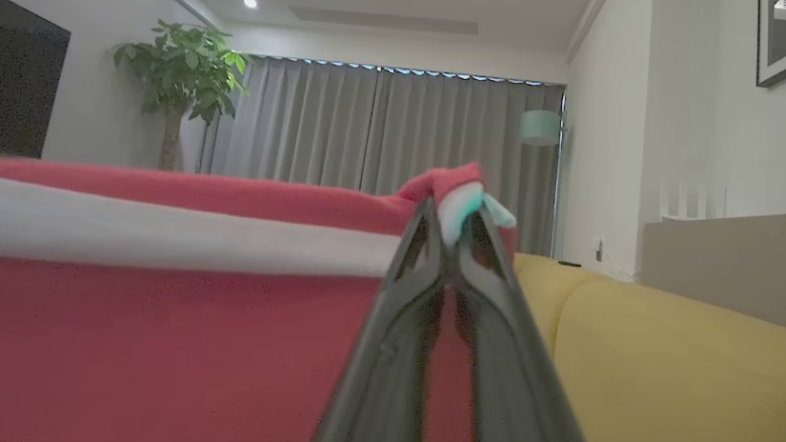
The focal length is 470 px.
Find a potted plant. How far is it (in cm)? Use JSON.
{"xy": [183, 68], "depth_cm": 307.0}
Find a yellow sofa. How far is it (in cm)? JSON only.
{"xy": [741, 362], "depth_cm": 60.3}
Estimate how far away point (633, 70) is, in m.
2.081
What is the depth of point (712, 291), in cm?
123.5
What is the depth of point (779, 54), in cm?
142.7
